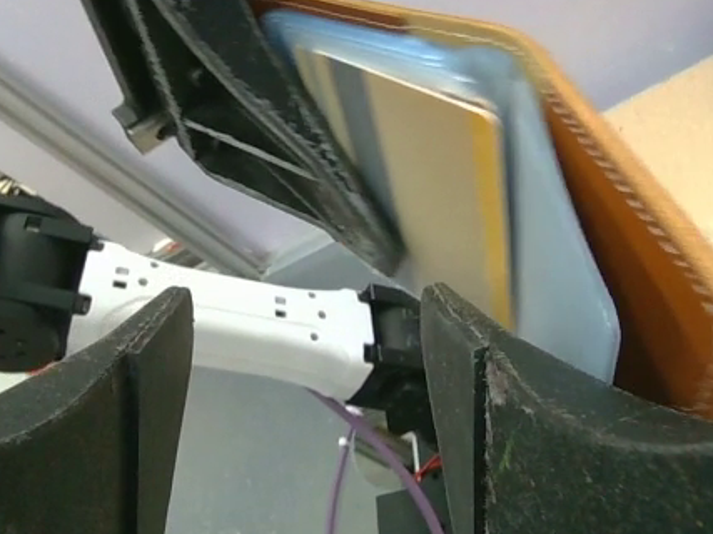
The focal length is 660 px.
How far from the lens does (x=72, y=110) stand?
65.4 cm

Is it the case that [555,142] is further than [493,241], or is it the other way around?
[493,241]

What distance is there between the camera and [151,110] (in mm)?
204

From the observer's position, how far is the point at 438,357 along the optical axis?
5.05 inches

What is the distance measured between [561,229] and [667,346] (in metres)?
0.025

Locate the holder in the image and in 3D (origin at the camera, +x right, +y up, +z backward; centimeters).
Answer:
(660, 259), at (4.5, 0.1, -10.0)

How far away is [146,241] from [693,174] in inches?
22.80

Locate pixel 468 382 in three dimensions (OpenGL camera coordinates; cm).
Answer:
(1.7, -1.8, -10.5)

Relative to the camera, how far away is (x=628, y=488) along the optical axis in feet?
0.179

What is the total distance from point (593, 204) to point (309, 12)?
87 millimetres

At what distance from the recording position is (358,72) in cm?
14.7

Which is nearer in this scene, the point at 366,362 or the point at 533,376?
the point at 533,376

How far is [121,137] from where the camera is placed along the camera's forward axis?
681mm

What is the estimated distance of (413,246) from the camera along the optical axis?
7.22 inches

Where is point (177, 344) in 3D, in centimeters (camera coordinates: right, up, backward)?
(-3.5, -1.5, -12.9)

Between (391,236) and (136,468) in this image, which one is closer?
(136,468)

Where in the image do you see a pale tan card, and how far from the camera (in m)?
(423, 174), 0.154 m

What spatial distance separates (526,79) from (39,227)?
13.67 inches

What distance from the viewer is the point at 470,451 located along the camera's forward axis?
0.346ft
